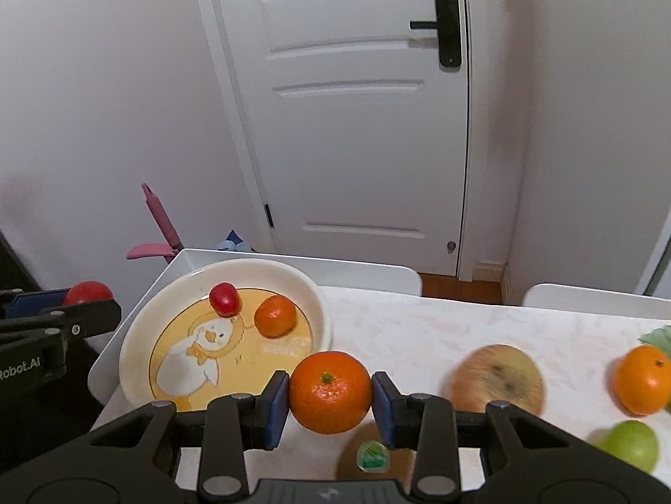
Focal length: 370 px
the bowl seen at (142, 335) or the pink handle seen at (159, 223) nearer to camera
Answer: the bowl
At what distance from the camera does the cherry tomato seen at (224, 299) appear?
Answer: 348 millimetres
How far apart, point to point, are the floral tablecloth seen at (421, 335) and the small mandarin seen at (330, 399)?
Answer: 212 millimetres
nearer the camera? the kiwi seen at (372, 458) or the floral tablecloth seen at (421, 335)
Answer: the kiwi
Which one is closer up, the small orange fruit seen at (275, 316) or the small mandarin seen at (330, 399)?
Answer: the small mandarin
How wide is the small orange fruit seen at (275, 316) where the fingers would close on it?
Answer: 37 millimetres
the cherry tomato seen at (224, 299) how wide
Answer: 30 millimetres
Find the distance between the big reddish apple seen at (497, 382) and the camera.
Answer: 210 millimetres
